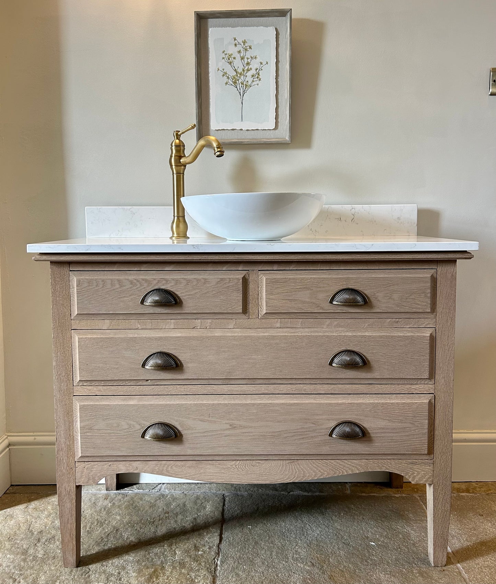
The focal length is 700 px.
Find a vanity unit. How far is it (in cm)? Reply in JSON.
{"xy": [252, 363], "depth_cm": 165.5}
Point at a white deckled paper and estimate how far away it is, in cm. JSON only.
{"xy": [242, 78], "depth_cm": 206.1}
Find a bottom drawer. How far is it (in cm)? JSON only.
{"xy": [252, 423], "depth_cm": 166.7}
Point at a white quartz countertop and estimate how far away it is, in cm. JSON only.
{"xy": [248, 246], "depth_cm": 161.7}
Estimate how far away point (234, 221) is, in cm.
170.2
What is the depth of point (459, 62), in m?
2.04
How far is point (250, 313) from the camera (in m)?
1.65
